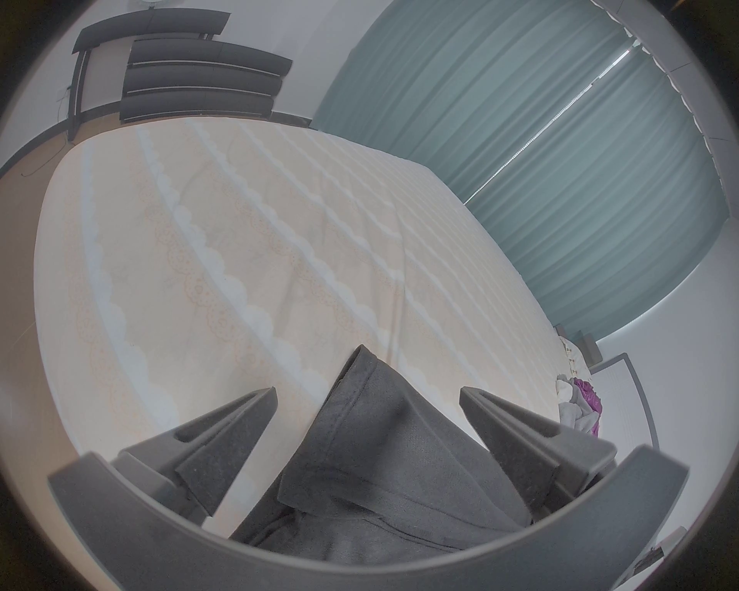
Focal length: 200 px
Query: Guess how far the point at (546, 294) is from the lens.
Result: 126.4 centimetres.
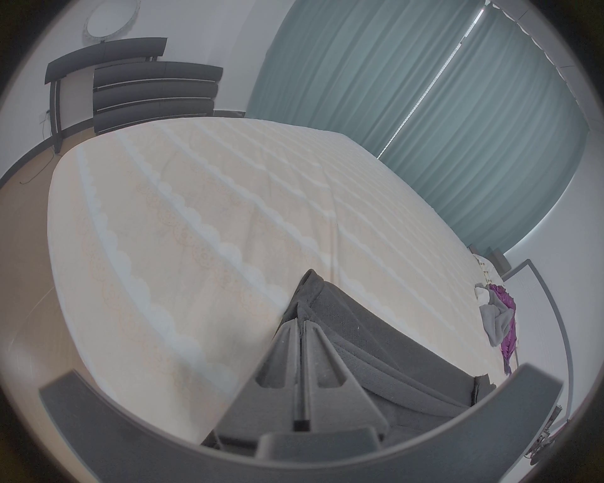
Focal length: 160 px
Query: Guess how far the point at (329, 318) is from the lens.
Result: 13.8 centimetres.
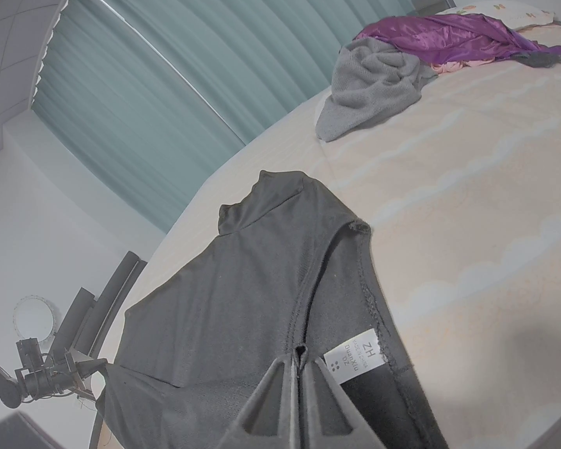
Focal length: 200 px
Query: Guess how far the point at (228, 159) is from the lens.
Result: 174.3 centimetres.
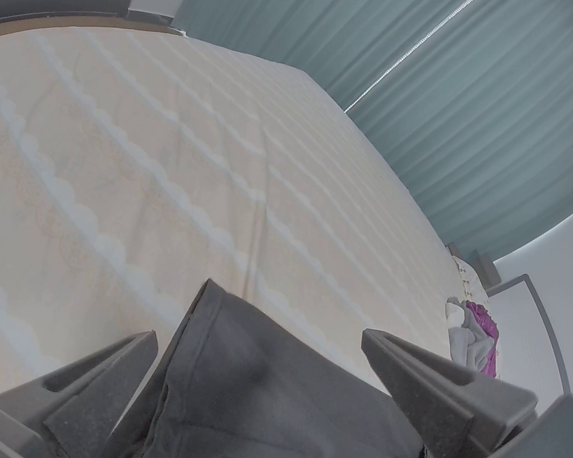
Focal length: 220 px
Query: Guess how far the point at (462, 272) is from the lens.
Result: 117.0 centimetres.
